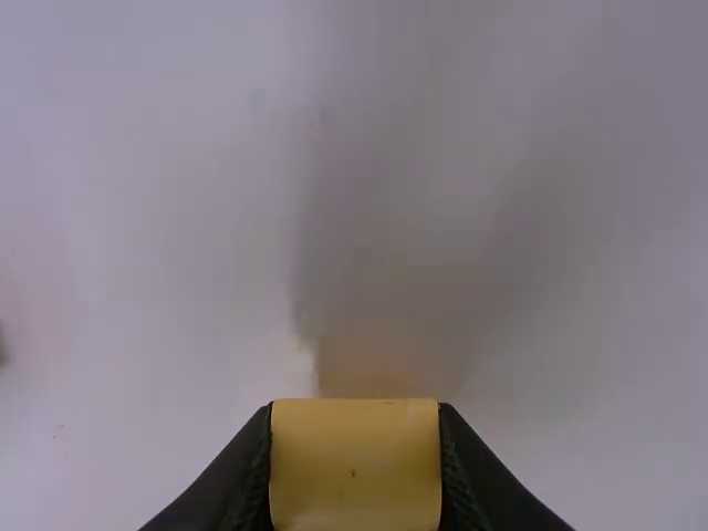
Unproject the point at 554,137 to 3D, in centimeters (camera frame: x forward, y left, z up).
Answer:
(7.6, -3.5, 2.3)

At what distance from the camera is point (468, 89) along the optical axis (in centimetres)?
7.3

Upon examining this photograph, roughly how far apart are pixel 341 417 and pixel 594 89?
0.235 feet

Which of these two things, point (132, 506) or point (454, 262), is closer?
point (454, 262)

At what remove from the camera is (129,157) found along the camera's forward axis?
86 mm

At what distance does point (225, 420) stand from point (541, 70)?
0.12 m

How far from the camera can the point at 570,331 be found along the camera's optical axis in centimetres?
9.8

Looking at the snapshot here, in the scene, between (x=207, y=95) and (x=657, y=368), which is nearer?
(x=207, y=95)

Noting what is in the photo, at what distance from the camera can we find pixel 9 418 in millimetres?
140

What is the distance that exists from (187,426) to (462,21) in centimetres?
12.8

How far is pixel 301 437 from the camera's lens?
0.259ft

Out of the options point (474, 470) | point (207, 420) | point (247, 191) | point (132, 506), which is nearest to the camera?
point (474, 470)

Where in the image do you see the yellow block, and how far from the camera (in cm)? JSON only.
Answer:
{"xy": [355, 465], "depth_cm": 7.7}

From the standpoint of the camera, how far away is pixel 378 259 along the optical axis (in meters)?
0.09

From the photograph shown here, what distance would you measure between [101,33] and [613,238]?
3.98 inches

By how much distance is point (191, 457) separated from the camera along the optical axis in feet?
0.46

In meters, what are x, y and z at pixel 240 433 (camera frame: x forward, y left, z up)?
(0.079, 0.021, -0.030)

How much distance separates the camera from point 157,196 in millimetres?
90
